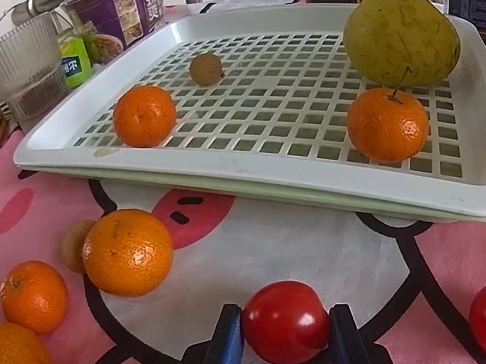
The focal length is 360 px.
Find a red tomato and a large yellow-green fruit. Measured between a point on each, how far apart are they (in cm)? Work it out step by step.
Red tomato: at (285, 321), depth: about 10.8 cm
Large yellow-green fruit: at (398, 40), depth: about 17.1 cm
Offset across the image: about 14.7 cm
Depth offset = 17.1 - 10.8 = 6.3 cm
Distance = sqrt(offset across the image^2 + depth offset^2) = sqrt(14.7^2 + 6.3^2) = 16.0 cm
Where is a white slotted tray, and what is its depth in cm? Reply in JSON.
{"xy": [260, 134], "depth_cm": 19.5}
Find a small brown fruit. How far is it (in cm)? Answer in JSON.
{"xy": [71, 245], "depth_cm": 14.9}
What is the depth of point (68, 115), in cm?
23.3
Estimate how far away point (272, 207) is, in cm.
17.3
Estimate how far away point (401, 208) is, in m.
0.120
